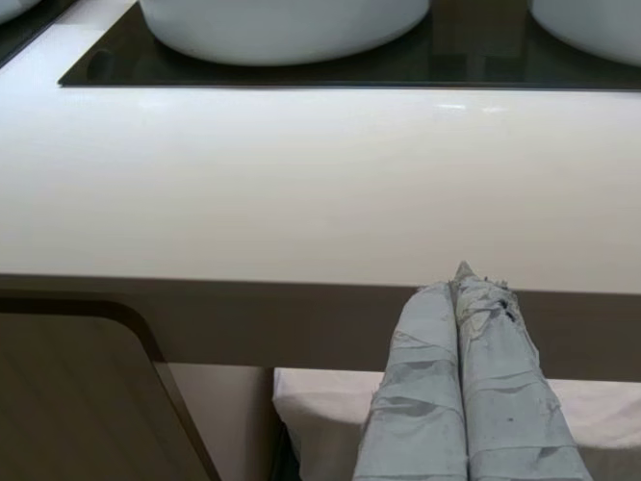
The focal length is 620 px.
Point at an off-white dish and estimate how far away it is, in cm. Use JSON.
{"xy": [262, 24], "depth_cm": 56.6}
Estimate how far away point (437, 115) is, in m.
0.537
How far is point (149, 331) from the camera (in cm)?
44.5
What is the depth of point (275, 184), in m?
0.469
